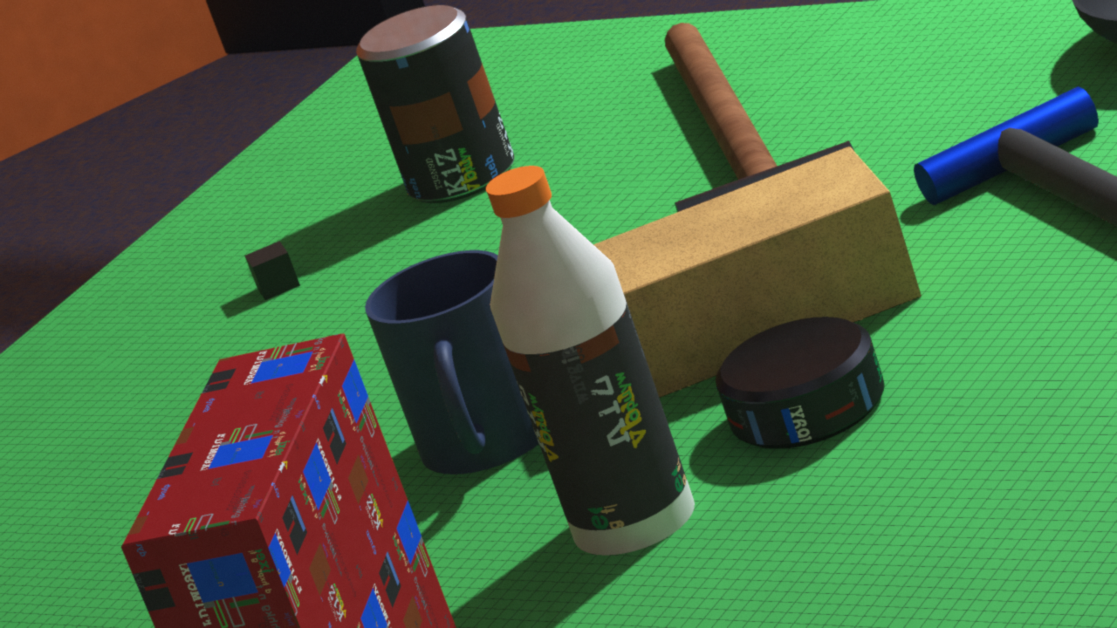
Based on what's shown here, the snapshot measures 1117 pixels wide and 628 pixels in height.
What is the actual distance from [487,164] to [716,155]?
15.8 centimetres

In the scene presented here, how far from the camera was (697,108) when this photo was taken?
2.328m

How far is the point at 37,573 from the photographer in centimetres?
201.9

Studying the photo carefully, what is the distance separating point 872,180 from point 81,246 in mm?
2724

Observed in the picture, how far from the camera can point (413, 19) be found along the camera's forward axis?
2314 millimetres

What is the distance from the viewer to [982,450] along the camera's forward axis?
1.805m

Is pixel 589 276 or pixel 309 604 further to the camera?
pixel 589 276

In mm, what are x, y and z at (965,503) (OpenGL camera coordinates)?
(200, -93, -1763)

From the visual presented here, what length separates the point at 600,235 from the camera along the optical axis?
2.195m

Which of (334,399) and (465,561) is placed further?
(465,561)

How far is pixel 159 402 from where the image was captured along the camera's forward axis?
2178 millimetres

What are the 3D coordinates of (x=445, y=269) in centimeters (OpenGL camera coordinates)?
(-6.3, 2.4, -199.3)

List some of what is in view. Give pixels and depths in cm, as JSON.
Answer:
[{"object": "mug", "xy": [451, 363], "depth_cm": 190.6}]

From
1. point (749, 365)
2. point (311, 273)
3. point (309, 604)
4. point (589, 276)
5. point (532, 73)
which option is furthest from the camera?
point (532, 73)

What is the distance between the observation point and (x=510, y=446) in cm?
195.7

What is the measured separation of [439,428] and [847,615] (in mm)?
332

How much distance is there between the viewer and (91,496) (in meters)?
2.088

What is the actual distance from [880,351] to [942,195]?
6.56 inches
